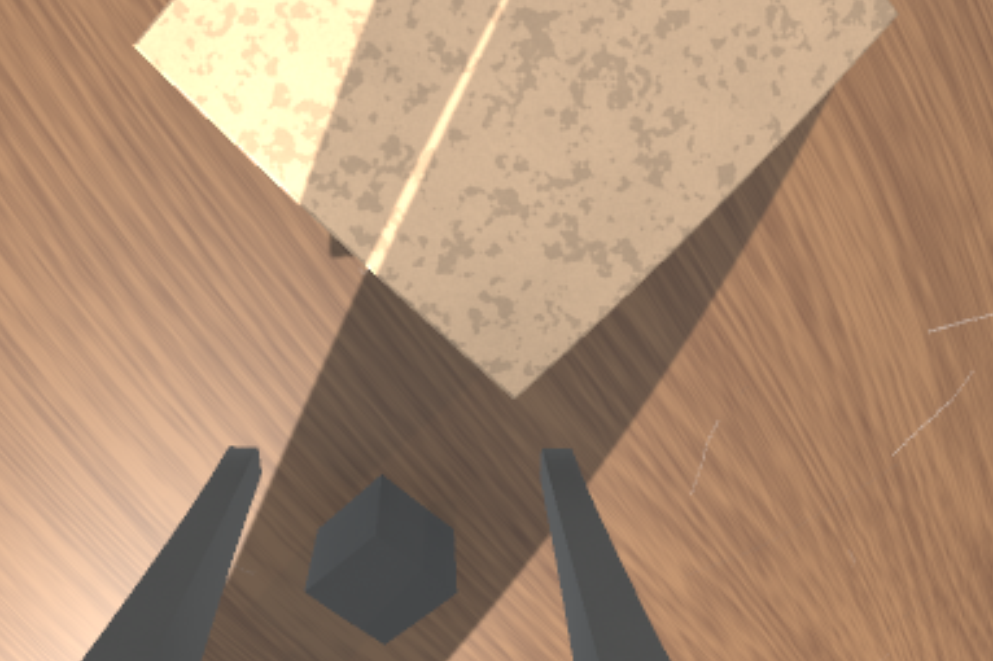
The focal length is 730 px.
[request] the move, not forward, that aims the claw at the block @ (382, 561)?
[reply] 5 millimeters to the left; 29 millimeters down
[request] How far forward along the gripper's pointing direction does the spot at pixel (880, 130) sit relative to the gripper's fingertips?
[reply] 32 millimeters
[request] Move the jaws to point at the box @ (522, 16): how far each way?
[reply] 22 millimeters to the right; 91 millimeters up
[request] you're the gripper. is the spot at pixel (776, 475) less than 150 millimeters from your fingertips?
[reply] yes
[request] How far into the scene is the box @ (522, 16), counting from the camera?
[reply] 114 millimeters
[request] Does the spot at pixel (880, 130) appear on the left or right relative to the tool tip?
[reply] right
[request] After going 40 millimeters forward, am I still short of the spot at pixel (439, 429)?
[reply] no
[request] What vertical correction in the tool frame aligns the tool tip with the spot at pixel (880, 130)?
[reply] 70 millimeters up
